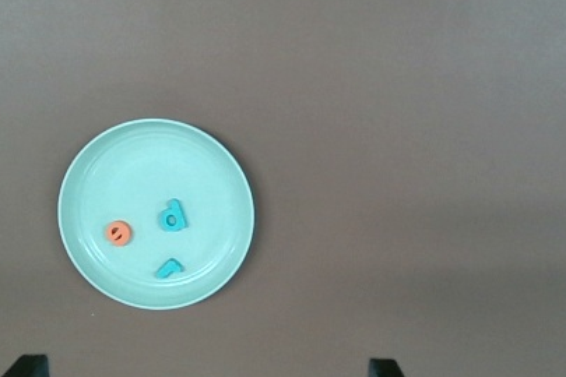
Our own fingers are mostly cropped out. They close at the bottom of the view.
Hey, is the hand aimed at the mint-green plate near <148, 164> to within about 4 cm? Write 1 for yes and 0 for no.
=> 0
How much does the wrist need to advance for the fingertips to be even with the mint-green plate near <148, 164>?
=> 0.400 m.
